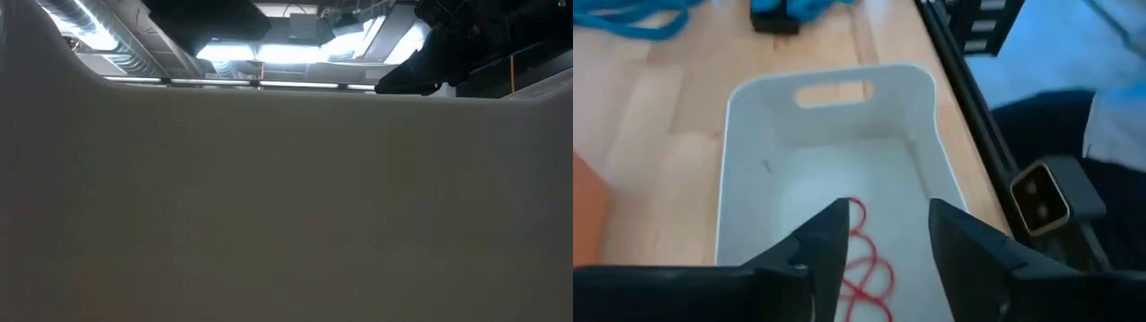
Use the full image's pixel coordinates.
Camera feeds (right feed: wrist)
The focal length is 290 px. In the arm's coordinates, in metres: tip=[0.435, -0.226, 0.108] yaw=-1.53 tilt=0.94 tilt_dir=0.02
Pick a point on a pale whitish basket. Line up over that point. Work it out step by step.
Pale whitish basket: pixel (833, 80)
Spot straight below the gripper: (872, 280)
Gap right in the picture ≈ -0.029 m
Gap up in the picture ≈ 0.118 m
Picture right, in the arm's axes = (cos(yaw), sin(yaw)) = (cos(-1.53), sin(-1.53)) = (0.041, -0.999)
Picture up, in the arm's axes = (-sin(yaw), cos(yaw)) = (0.999, 0.041)
Move = gap right × picture right + gap up × picture up = -0.029 × (0.041, -0.999) + 0.118 × (0.999, 0.041) = (0.117, 0.034) m
Target = tip + move = (0.435, -0.226) + (0.117, 0.034) = (0.552, -0.192) m
Distance to move = √(0.117² + 0.034²) = 0.122 m
Lined up already (within 0.02 m)? 0.122 ≥ 0.02, so no
